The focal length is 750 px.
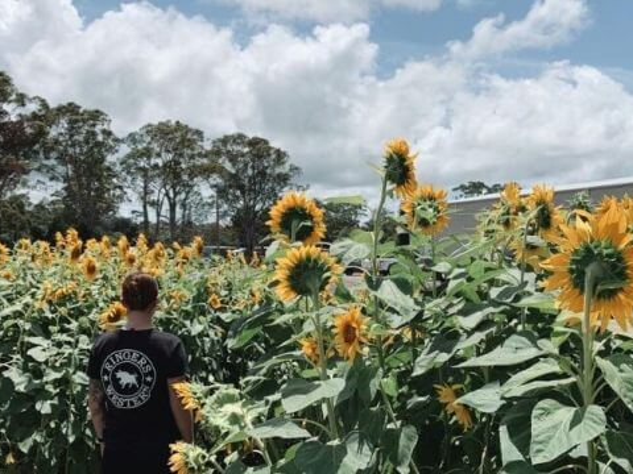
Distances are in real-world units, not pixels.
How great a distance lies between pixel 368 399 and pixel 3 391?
2399 millimetres

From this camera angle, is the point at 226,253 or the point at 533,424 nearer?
the point at 533,424

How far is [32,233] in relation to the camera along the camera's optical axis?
121 ft

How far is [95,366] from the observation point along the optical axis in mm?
3218

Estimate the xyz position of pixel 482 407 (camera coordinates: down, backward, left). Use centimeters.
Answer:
(30, -132, -29)

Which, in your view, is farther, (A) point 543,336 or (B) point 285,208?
(B) point 285,208

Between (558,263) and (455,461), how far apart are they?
763 mm

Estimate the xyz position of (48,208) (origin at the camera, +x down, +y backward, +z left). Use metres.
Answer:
(-1.54, -41.47, 14.61)

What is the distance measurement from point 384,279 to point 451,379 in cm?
28

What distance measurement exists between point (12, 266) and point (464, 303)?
12.6 ft

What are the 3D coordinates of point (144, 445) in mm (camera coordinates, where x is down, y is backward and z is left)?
(869, -3146, 714)

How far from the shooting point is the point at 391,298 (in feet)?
5.42

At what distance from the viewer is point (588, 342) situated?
1185 millimetres

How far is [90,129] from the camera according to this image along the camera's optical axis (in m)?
39.9

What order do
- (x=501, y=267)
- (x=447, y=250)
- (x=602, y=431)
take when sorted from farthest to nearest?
(x=447, y=250) → (x=501, y=267) → (x=602, y=431)

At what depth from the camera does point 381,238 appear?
2.04m

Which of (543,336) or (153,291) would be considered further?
(153,291)

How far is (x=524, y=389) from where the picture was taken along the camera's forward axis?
1.22 meters

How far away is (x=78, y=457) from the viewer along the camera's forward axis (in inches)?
141

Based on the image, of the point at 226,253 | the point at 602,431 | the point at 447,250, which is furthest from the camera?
the point at 226,253

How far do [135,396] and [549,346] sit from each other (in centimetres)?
221

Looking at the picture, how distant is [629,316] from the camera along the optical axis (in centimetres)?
116

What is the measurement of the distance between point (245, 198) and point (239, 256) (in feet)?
136
